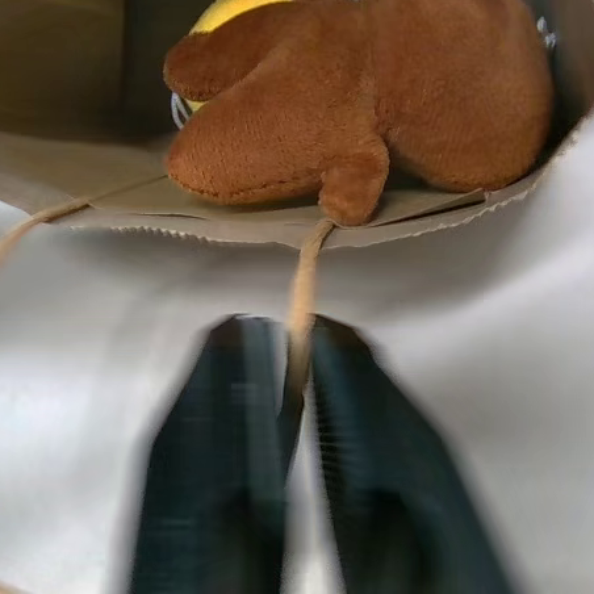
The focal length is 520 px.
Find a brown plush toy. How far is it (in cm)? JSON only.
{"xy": [422, 75], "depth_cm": 14.0}
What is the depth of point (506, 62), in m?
0.140
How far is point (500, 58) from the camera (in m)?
0.139
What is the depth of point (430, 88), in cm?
14.0
